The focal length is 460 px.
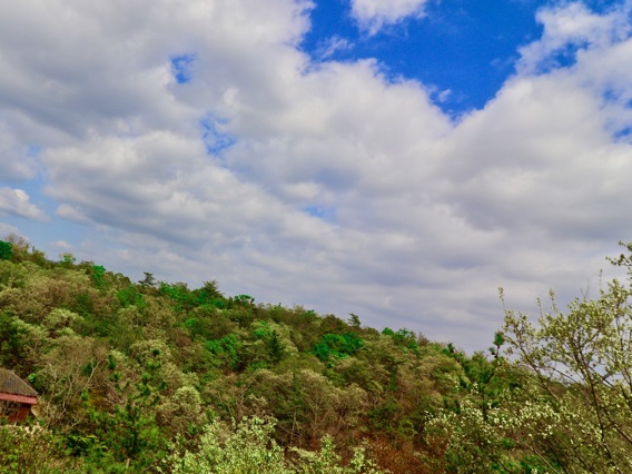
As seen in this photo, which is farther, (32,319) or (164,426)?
(32,319)

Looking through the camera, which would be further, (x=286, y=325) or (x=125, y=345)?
(x=286, y=325)

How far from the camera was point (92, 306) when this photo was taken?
5493 centimetres

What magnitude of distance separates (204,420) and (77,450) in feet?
32.0

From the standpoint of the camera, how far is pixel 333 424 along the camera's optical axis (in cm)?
4108

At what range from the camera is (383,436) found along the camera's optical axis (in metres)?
37.5

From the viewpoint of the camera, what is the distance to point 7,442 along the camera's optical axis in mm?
16902

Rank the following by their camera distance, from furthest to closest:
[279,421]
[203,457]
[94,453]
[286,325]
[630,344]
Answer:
[286,325], [279,421], [94,453], [203,457], [630,344]

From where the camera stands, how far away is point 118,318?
5302cm

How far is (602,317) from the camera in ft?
42.0

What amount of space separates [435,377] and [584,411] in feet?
150

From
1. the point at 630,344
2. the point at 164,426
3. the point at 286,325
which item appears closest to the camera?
the point at 630,344

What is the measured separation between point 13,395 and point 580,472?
4200 cm

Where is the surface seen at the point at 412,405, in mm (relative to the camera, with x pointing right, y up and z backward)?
(8373, -15975, -46310)

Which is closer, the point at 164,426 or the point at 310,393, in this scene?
the point at 164,426

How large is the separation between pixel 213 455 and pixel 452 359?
5137 cm

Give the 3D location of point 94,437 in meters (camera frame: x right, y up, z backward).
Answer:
(-11.53, -10.39, -22.10)

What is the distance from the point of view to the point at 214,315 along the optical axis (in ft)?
223

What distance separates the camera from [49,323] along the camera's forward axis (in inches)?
1852

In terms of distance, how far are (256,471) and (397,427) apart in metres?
29.5

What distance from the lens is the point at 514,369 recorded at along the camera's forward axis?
48.1 feet

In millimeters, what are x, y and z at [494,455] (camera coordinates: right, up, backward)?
(7091, -9165, -21217)

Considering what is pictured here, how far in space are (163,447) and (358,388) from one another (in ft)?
90.9
